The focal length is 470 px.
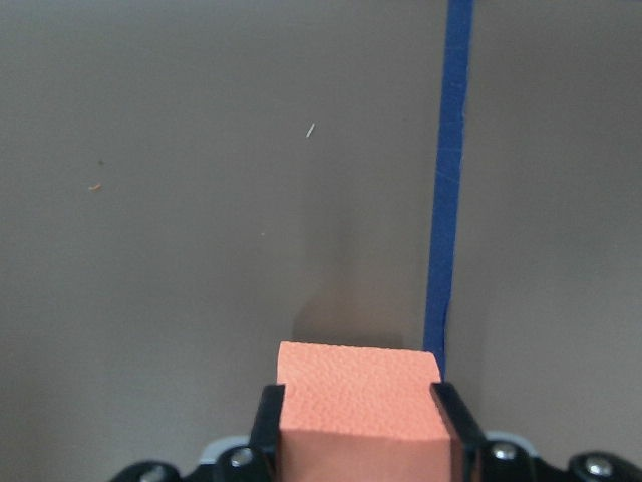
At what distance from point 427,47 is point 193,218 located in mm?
114

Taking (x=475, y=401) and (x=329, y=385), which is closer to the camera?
(x=329, y=385)

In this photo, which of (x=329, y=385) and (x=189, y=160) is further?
(x=189, y=160)

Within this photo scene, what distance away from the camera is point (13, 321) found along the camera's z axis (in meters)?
0.19

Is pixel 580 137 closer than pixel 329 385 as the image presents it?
No

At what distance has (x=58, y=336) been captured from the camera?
192mm

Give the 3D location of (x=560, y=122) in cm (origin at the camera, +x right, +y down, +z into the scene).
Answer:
(9.3, -4.7, 18.3)

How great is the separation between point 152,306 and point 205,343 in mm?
26

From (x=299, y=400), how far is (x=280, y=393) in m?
0.01

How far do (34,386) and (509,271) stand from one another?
0.20 metres

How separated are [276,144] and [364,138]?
1.37 inches

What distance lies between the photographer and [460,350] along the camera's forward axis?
0.19 meters

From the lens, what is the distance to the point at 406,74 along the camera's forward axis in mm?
181

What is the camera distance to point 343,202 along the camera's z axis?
18.6 cm

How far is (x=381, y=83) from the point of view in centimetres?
18.1

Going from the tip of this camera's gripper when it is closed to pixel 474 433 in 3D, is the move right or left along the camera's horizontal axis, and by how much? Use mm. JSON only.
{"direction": "right", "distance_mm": 28}

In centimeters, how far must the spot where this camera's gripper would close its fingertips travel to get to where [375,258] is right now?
5.9

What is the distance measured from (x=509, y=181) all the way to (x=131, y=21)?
16.0 cm

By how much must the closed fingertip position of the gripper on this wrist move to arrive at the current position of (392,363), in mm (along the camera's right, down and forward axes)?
(13, -14, 6)

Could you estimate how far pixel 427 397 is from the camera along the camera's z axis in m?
0.14

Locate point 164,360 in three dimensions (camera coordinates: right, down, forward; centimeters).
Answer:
(-6.6, 5.0, 19.4)

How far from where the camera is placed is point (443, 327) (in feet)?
0.63

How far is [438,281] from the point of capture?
18.9 centimetres

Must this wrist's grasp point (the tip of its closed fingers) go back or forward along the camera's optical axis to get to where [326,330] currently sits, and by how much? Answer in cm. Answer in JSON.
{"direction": "forward", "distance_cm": 3.2}

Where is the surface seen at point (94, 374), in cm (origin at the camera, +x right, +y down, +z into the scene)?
(-9.5, 5.5, 19.4)
